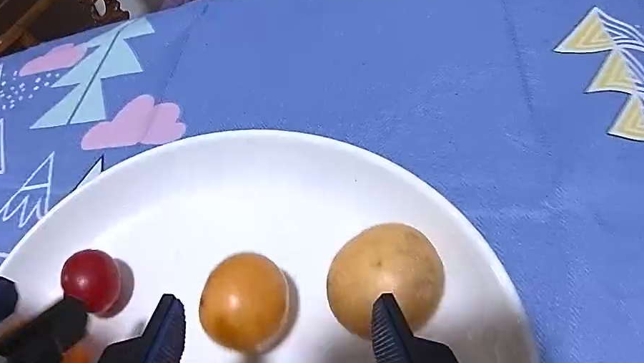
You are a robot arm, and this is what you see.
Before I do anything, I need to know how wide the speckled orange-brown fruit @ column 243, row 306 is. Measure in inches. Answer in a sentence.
To grasp the speckled orange-brown fruit @ column 243, row 306, the gripper must open about 1.3in.
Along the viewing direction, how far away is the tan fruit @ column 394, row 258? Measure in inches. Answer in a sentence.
From the lens, the tan fruit @ column 394, row 258 is about 6.0in away.
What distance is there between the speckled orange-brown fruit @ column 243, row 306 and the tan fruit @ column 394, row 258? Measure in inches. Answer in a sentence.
A string stretched from the speckled orange-brown fruit @ column 243, row 306 to the tan fruit @ column 394, row 258 would measure 2.3in.
